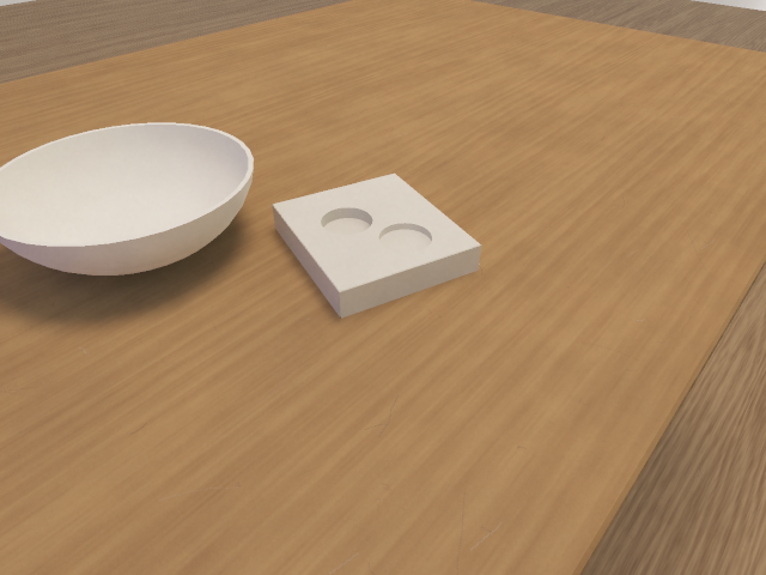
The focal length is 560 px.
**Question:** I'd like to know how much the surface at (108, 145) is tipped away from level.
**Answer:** 68 deg

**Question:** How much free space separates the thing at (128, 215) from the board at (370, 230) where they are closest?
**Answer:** 1.8 cm

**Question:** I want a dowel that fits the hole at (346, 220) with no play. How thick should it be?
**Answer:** 3.2 cm

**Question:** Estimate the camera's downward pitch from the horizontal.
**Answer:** 39 deg

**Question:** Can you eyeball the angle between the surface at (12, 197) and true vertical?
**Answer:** 26 deg

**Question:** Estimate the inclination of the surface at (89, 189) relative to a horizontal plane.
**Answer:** 42 deg

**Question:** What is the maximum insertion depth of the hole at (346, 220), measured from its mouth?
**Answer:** 0.8 cm

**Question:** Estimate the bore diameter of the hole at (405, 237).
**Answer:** 3.2 cm

